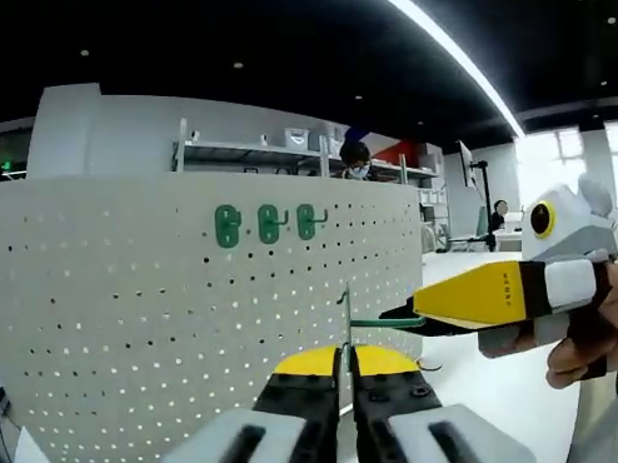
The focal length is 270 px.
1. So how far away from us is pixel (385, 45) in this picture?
Estimated at 85.0 inches.
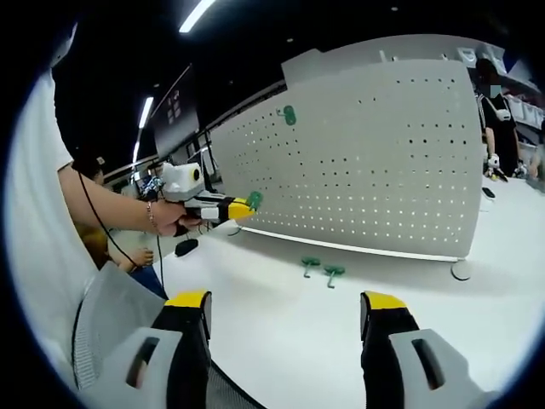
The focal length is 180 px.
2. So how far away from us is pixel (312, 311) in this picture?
Estimated at 10.2 inches.
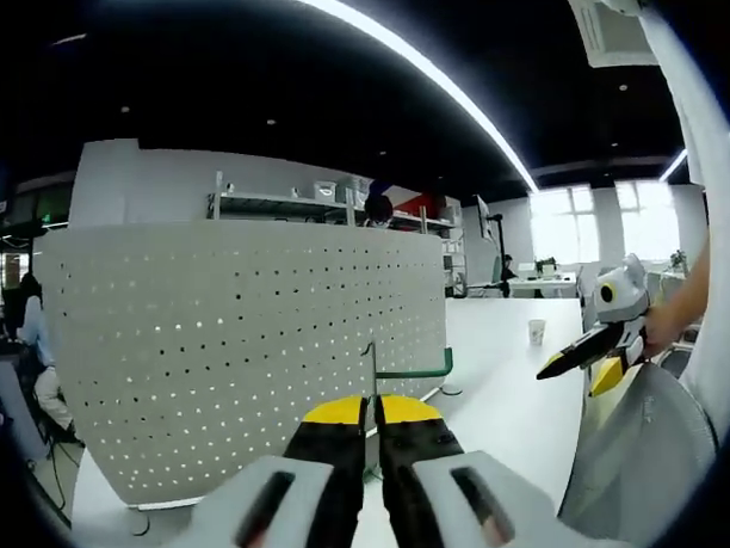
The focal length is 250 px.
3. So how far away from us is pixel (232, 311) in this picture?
Estimated at 10.2 inches.
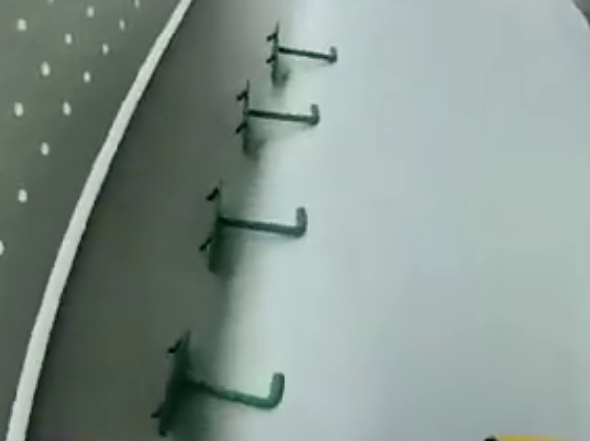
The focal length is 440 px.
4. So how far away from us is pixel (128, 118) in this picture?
Estimated at 10.0 inches.
